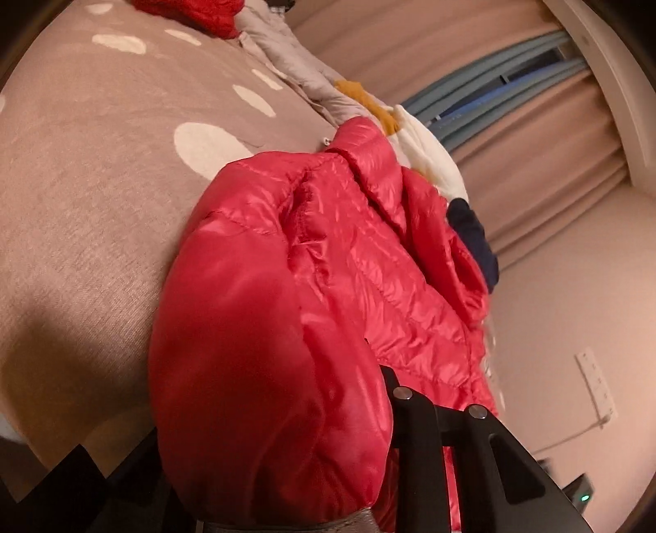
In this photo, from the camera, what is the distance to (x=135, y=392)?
0.160ft

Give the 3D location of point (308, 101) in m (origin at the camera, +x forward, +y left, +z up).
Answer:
(0.461, 0.041, 0.400)

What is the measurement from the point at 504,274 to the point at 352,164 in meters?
1.667

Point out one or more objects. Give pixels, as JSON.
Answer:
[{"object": "puffy shiny red jacket", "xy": [328, 287]}]

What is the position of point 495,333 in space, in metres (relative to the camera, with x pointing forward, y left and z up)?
(1.169, -0.948, -0.293)

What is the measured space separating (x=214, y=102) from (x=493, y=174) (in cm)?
149.7

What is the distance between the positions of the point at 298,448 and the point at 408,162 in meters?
0.648

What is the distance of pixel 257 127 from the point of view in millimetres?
189

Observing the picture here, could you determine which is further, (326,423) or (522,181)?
(522,181)

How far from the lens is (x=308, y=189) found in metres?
0.123

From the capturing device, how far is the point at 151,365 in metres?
0.051

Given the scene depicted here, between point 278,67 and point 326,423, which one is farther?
point 278,67

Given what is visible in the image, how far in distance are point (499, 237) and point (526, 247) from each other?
23.2cm

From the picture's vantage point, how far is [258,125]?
19.3 cm

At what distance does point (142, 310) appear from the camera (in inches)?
2.39

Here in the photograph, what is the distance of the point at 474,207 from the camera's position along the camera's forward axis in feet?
4.143

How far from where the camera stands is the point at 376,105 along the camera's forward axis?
656 millimetres

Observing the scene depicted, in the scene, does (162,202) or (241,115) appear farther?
(241,115)
